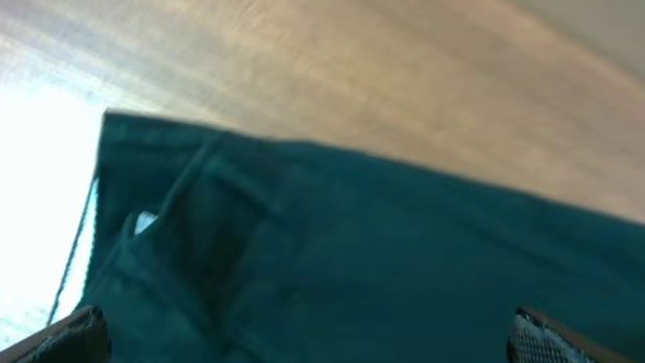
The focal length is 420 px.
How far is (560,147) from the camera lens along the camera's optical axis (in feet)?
1.063

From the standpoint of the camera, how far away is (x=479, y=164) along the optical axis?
0.296 metres

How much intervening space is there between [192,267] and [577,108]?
0.328 metres

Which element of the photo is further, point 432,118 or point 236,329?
point 432,118

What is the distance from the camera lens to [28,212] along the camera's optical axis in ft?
0.666

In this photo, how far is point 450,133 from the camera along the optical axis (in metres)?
0.299

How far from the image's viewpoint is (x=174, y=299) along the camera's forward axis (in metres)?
0.207

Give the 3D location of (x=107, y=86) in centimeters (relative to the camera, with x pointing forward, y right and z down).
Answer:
(24.0, -12.7, -5.6)

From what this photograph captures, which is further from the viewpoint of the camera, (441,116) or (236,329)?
(441,116)

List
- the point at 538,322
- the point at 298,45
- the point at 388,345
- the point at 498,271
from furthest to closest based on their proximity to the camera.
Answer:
the point at 298,45 → the point at 498,271 → the point at 388,345 → the point at 538,322

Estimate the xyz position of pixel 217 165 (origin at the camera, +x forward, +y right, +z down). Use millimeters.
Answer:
(237, -60, -9)

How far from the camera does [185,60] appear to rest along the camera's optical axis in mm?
261

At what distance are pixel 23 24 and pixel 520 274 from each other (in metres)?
0.344

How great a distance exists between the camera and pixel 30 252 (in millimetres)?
197

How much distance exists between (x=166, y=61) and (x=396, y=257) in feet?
0.612

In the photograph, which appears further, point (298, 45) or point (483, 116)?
point (483, 116)

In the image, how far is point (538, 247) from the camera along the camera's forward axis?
0.283 meters

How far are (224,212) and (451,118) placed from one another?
0.584ft

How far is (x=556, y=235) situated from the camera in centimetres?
29.0

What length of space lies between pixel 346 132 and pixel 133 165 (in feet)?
0.433

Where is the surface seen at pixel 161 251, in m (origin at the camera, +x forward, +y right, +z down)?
(0.212, -0.083, 0.036)

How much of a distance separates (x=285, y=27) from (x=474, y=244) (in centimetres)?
19.6

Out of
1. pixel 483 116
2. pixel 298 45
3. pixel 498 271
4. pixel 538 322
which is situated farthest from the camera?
pixel 483 116
